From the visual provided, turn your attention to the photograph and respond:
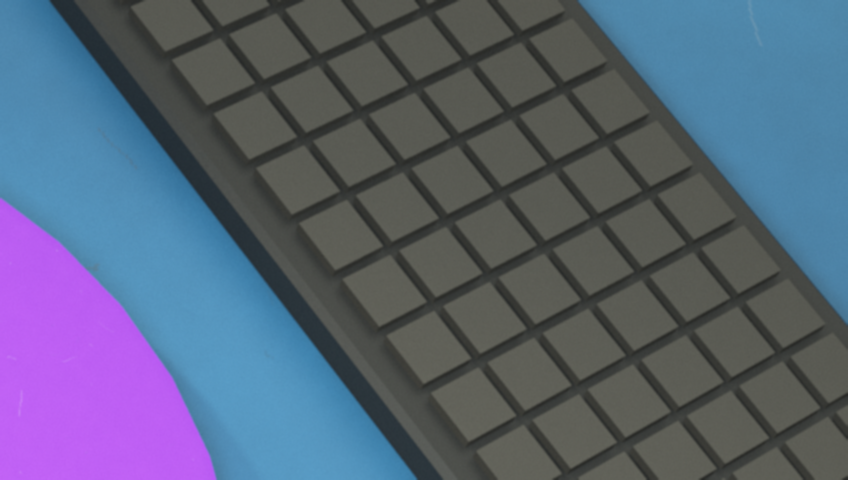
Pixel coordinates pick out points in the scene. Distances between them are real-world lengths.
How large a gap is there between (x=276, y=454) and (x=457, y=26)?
14.0cm

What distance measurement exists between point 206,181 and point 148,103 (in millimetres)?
27

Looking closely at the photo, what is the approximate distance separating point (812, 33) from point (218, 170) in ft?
0.65

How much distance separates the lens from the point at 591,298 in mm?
917

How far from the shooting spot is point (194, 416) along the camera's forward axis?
34.59 inches

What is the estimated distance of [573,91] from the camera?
37.40 inches

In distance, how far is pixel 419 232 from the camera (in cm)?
91.2

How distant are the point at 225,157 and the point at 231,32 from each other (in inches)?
1.61

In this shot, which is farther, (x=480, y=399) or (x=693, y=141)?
(x=693, y=141)

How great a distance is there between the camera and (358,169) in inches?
36.00

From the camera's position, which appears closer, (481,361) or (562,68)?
(481,361)

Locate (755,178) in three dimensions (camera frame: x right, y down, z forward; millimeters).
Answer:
(92, -17, 974)

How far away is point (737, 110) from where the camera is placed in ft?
3.23

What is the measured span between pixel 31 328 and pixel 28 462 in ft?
0.12

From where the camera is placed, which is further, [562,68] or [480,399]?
[562,68]

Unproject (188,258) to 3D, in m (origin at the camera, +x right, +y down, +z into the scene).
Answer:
(-0.061, 0.005, 0.904)

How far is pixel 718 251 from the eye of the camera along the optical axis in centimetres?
93.4

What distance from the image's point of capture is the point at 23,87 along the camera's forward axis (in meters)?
0.92

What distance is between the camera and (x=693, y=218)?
938 millimetres

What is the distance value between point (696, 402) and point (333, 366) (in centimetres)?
9.5

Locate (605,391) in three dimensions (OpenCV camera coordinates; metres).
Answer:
(0.046, 0.039, 0.898)
